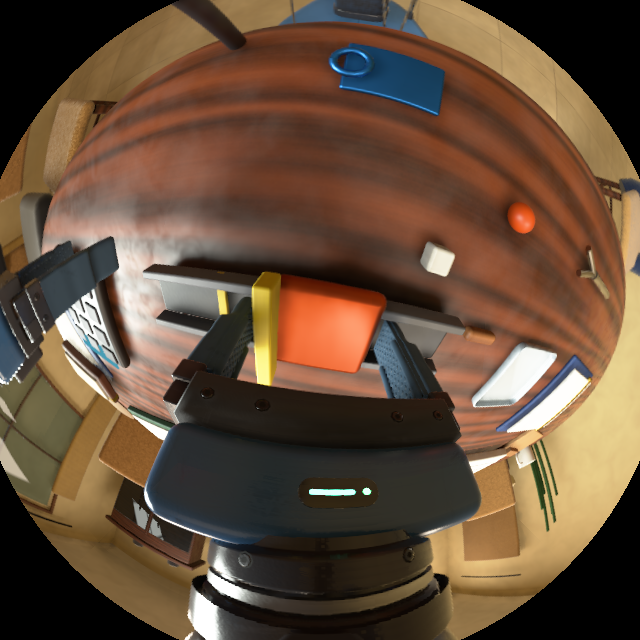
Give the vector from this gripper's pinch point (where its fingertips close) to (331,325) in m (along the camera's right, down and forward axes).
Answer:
(0.009, 0.000, -0.007)

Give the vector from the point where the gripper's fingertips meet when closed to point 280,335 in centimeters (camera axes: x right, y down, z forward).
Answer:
(-2.9, 0.8, 0.3)

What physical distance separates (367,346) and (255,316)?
8.6 cm

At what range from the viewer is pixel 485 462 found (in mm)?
411

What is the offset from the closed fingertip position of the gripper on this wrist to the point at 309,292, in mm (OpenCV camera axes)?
(-6, -21, -20)

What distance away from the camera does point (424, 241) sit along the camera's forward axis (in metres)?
0.139

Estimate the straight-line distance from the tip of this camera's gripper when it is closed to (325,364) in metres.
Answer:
0.038

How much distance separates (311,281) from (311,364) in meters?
0.072

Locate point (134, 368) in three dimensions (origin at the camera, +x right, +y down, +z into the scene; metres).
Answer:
(-0.377, 0.098, 0.303)

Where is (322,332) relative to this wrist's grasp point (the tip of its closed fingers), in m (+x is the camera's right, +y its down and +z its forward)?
(0.003, 0.005, -0.003)

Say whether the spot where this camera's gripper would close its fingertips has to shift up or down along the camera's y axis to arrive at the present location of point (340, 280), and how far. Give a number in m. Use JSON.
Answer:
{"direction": "up", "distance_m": 0.035}

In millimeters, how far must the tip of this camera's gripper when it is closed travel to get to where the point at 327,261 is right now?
49

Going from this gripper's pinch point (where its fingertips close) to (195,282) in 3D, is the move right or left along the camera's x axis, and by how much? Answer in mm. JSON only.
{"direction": "left", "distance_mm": 93}

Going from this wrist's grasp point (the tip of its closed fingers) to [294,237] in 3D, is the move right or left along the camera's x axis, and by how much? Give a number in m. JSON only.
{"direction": "left", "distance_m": 0.018}

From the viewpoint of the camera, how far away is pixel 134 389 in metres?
0.372

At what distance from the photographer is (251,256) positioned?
0.159 metres

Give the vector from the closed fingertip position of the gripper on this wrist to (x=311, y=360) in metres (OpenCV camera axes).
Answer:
(-0.006, 0.029, 0.016)

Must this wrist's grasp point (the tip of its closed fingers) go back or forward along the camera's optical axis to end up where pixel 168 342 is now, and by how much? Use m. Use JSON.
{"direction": "forward", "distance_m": 0.082}

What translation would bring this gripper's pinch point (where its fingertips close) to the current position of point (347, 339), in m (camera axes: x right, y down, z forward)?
(0.021, 0.011, -0.001)

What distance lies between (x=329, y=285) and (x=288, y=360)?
7.5 centimetres
